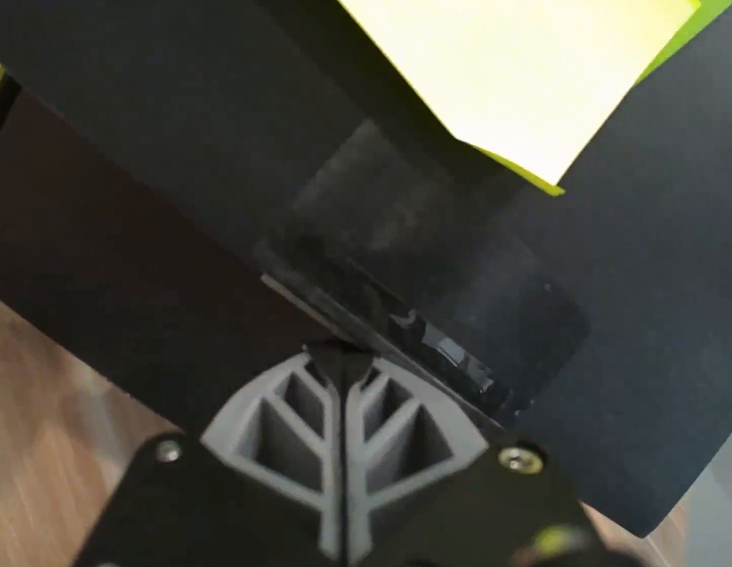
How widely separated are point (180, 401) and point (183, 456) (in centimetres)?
9.8

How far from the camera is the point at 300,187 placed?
10.2 centimetres

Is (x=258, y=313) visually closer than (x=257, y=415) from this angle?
No

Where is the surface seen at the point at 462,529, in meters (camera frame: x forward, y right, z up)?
(0.066, 0.013, -0.033)

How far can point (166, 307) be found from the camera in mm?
147

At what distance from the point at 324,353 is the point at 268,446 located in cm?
2.6

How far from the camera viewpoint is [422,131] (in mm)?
107

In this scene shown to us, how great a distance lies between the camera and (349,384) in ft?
0.35

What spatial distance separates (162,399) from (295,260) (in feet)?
0.31

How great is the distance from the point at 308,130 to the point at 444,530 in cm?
7.6

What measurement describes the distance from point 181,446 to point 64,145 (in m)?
0.09

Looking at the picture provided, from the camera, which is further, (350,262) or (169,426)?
(169,426)

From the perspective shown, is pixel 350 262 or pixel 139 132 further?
pixel 350 262

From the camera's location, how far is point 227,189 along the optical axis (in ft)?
0.32

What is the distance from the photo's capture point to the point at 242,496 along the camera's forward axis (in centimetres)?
7.0

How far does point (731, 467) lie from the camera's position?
1051mm

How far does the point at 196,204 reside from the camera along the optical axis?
0.317 ft

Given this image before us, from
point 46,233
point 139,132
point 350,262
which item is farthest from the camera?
point 46,233

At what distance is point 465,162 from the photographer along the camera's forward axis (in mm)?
112

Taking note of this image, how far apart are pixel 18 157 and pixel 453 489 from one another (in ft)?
0.45

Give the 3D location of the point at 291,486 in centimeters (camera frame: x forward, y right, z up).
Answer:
(7.6, -1.1, -3.1)

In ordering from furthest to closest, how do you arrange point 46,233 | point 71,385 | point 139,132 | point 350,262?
1. point 71,385
2. point 46,233
3. point 350,262
4. point 139,132

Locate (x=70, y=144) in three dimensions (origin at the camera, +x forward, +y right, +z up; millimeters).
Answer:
(121, -79, 36)
